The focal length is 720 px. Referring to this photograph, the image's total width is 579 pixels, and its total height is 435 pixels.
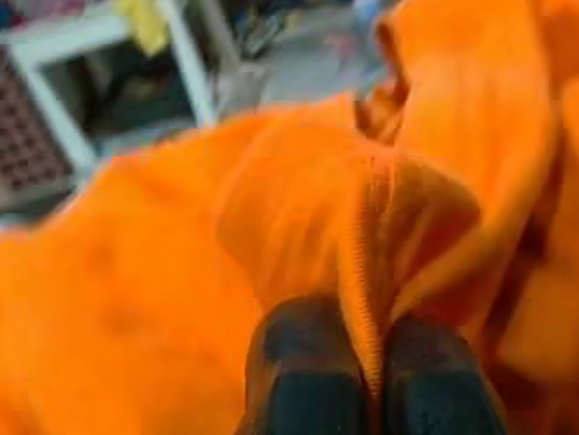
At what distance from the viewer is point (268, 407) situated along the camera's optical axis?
0.06m

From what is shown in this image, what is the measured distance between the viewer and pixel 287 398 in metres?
0.06

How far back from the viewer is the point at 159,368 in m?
0.11

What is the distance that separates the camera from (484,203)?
10.6 centimetres

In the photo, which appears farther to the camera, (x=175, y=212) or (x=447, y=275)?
(x=175, y=212)

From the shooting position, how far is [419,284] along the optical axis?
0.09m

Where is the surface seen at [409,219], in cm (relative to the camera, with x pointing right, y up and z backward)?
(1.5, 0.0, -8.8)

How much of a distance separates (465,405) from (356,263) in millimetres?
20

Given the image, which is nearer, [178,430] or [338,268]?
[338,268]

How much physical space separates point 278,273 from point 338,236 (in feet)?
0.04

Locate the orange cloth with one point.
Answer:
(453, 173)

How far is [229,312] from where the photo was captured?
4.66 inches

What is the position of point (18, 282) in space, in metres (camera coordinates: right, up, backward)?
(-0.051, -0.013, -0.136)

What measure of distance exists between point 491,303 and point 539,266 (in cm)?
1.2

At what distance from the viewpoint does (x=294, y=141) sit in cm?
10.3

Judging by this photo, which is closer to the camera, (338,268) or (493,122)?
(338,268)

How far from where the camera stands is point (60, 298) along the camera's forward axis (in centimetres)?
12.7
